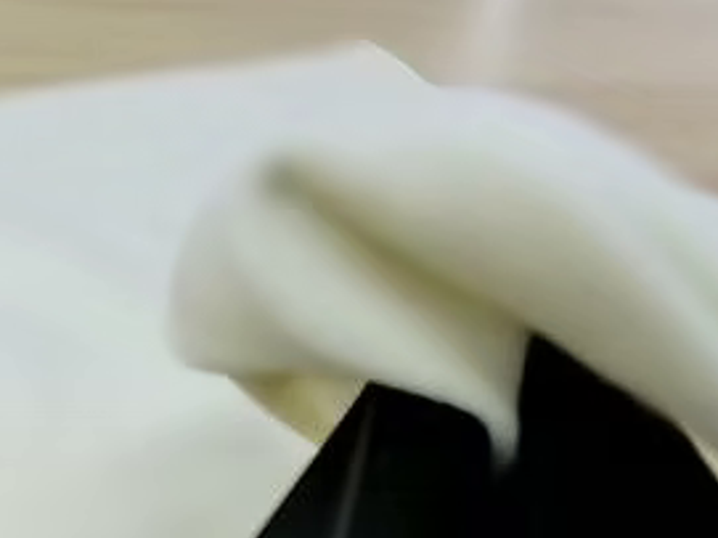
Estimate the distance from the camera to pixel (x=194, y=481). Maybe 179 millimetres.
Pixel (x=56, y=534) — depth? Its depth is about 169 millimetres.
What's the depth to pixel (x=401, y=279)? Close to 69 millimetres.
Depth to pixel (x=369, y=298), please. Roughly 69 millimetres from the viewpoint.
I'm wondering how far pixel (x=308, y=189) is from pixel (x=570, y=316). It comes to 25 millimetres.
From where this photo was taken, how far away is pixel (x=308, y=189)? The camera is 71 millimetres from pixel (x=308, y=189).
How far apart are pixel (x=327, y=189) and pixel (x=369, y=298) in real space, point to point? ~10 millimetres
What depth does the camera see pixel (x=570, y=316) at? Looks like 64 millimetres.
